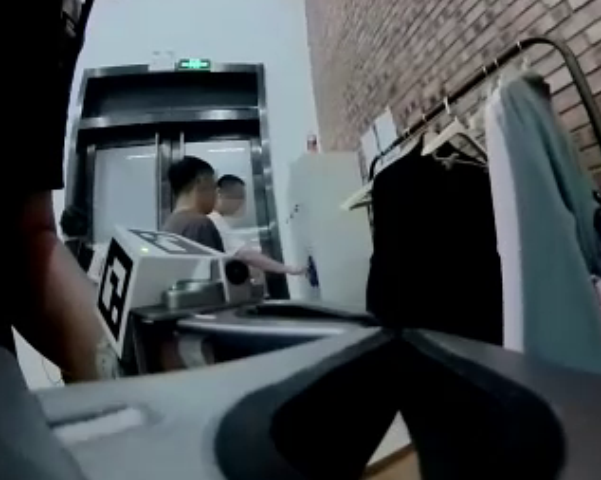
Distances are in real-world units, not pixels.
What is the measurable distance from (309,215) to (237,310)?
1.71 metres

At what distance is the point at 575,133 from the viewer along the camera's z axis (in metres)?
0.48

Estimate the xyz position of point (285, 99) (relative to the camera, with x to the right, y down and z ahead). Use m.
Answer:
(-0.217, -1.412, 2.803)

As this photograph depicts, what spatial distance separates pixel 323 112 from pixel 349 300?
179.6 centimetres

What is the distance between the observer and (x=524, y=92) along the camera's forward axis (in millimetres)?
335

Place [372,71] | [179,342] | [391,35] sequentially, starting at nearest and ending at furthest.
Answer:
[179,342], [391,35], [372,71]

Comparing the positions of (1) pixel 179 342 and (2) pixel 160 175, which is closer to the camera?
(1) pixel 179 342

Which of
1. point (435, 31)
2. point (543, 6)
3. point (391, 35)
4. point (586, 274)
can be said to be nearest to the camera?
point (586, 274)

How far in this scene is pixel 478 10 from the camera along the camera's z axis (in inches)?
26.96

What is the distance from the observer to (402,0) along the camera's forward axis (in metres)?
1.12

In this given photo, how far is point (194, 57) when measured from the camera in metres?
2.74

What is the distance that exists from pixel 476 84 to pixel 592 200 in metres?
0.43

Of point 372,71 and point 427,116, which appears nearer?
point 427,116

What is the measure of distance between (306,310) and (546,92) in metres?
0.64

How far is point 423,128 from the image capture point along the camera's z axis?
2.783 ft

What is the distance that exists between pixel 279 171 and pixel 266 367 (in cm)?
278.2

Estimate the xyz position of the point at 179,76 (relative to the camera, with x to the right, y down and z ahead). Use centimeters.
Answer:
(-134.8, -159.0, 276.2)

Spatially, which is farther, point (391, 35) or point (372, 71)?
point (372, 71)

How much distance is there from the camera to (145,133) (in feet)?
9.34

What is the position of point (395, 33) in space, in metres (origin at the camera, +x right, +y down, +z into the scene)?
(0.446, -1.118, 1.246)

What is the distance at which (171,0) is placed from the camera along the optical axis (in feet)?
9.11

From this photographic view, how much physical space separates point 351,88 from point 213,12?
2235mm

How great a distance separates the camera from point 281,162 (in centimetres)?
278.2
